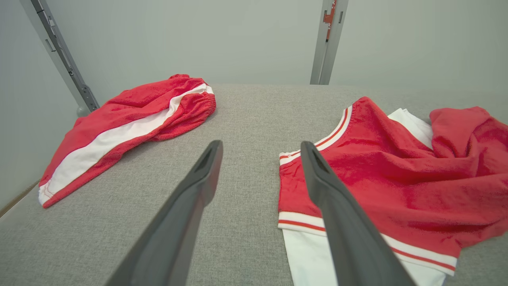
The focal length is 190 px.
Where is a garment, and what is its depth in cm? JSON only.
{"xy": [157, 110], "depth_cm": 31.7}
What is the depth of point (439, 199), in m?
0.187
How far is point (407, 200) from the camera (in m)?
0.206
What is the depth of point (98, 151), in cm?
25.3
